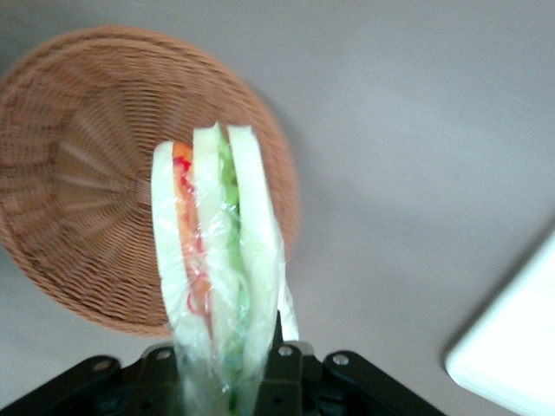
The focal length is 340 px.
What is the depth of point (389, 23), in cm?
29.1
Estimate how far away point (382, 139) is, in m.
0.321
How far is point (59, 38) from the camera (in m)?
0.259
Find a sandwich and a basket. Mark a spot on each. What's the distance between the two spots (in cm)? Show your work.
Sandwich: at (218, 251), depth ≈ 12.9 cm
Basket: at (78, 173), depth ≈ 32.7 cm
Offset in the image plane ≈ 18.2 cm
Depth offset = 32.7 − 12.9 = 19.8 cm
Straight-line distance = √(offset in the image plane² + depth offset²) = √(18.2² + 19.8²) = 26.9 cm
